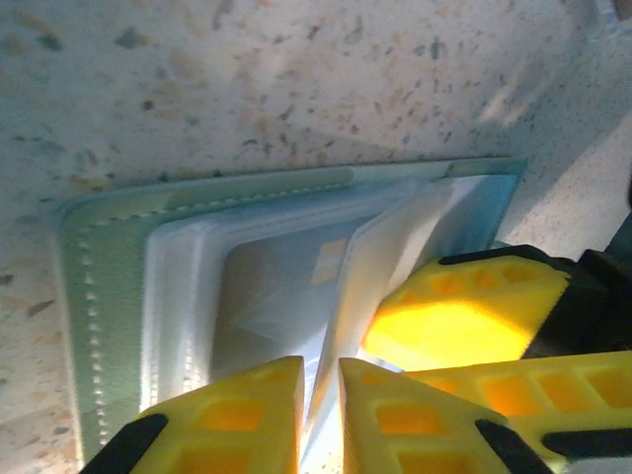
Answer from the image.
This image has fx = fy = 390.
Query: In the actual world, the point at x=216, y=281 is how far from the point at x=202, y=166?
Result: approx. 2.2 centimeters
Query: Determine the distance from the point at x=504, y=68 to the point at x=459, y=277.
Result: approx. 6.5 centimeters
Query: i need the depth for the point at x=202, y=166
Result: approx. 6.5 centimeters
